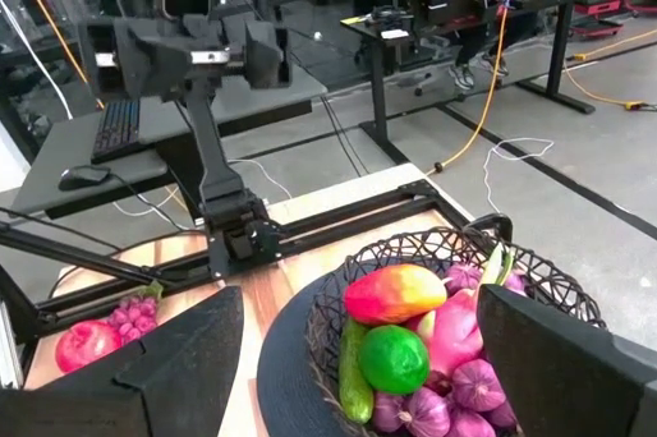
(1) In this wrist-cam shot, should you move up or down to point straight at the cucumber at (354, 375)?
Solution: down
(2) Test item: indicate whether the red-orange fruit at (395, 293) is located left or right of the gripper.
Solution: right
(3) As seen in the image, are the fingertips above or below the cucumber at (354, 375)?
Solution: above
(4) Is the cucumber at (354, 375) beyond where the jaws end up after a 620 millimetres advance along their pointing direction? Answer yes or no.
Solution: no
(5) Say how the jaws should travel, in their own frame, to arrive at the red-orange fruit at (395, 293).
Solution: right 61 millimetres, down 165 millimetres, forward 296 millimetres
